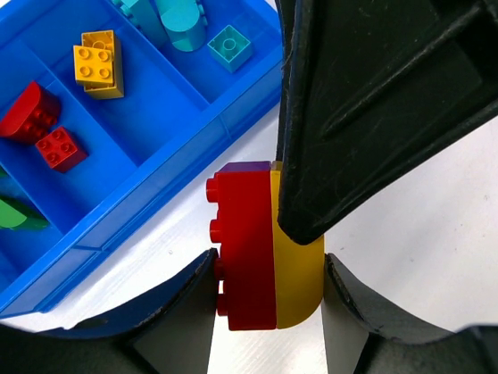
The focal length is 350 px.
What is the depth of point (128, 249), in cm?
34.6
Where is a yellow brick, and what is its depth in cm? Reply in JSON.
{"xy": [94, 62], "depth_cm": 32.6}
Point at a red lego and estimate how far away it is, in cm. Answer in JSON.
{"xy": [62, 153], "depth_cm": 33.6}
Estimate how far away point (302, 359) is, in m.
0.327
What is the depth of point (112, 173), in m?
0.353
